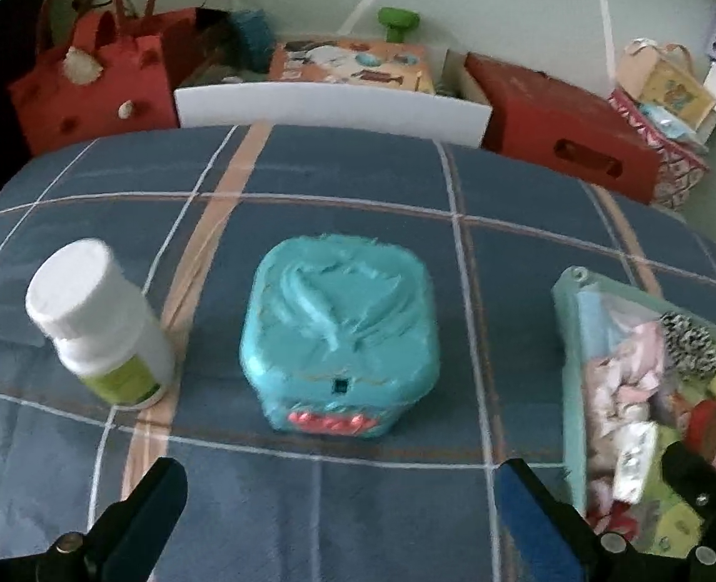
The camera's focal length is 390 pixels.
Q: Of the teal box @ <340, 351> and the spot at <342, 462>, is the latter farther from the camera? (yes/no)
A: Yes.
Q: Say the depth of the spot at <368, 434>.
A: Roughly 202 mm.
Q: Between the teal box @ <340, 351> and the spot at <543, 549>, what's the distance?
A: Roughly 105 mm.
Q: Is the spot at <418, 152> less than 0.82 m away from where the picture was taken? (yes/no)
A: Yes.
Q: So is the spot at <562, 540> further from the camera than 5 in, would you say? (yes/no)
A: No.
